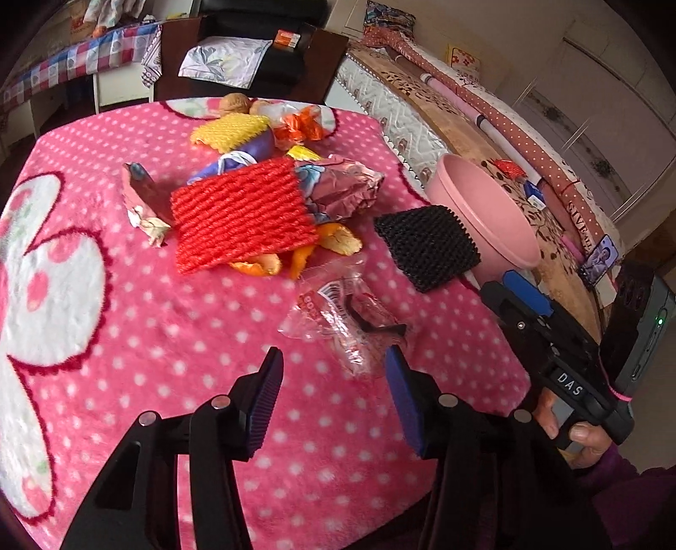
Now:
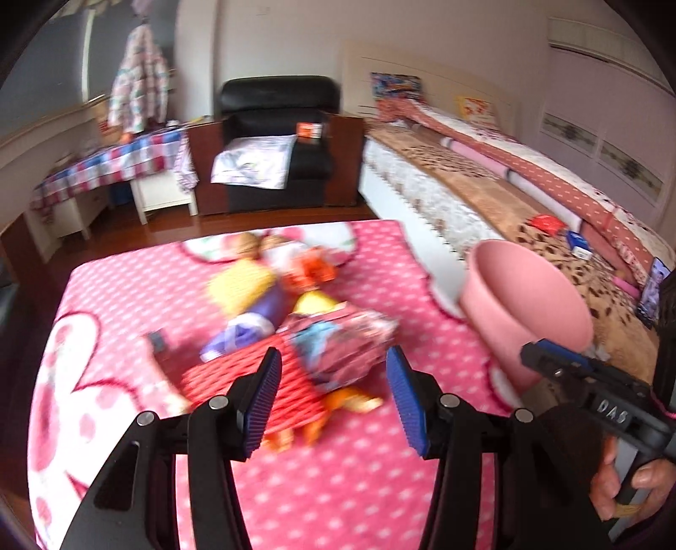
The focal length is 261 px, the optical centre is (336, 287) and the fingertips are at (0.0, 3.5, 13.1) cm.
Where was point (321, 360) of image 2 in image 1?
[315, 189]
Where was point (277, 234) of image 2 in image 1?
[264, 100]
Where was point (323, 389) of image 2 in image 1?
[314, 219]
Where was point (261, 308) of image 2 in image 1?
[250, 149]
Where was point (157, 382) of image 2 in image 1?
[130, 210]
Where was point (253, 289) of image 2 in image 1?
[245, 130]
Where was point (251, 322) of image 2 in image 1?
[241, 158]
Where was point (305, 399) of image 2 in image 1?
[300, 219]
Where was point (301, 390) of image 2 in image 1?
[296, 212]
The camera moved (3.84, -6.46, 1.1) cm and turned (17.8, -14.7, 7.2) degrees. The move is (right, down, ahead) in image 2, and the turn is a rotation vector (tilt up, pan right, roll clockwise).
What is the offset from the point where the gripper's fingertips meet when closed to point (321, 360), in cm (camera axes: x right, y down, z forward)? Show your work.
Same point in image 1: (315, 189)
Lens distortion: too large to triangulate
Estimated depth: about 17.8 cm
Right of the camera = (x - centre x) * depth / focal length = (321 - 336) * 17.8 / 261 = -1.0 cm
Down from the camera = (y - centre y) * depth / focal length = (360 - 287) * 17.8 / 261 = 5.0 cm
From the fingertips = (right, down, depth) - fingertips = (-1.0, 5.0, 17.8) - (0.0, 3.5, 13.1) = (-1.0, 1.5, 4.7) cm
Would closing now pinch that exact spot? no
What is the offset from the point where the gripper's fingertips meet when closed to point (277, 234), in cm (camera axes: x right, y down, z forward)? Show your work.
Same point in image 1: (264, 100)
Lens distortion: too large to triangulate
Estimated depth: about 30.7 cm
Right of the camera: about -7.2 cm
Down from the camera: about -6.4 cm
From the fingertips = (right, down, depth) - fingertips = (-7.2, -6.4, 30.7) - (0.0, 3.5, 13.1) = (-7.2, -9.9, 17.6) cm
Would closing now pinch that exact spot? no
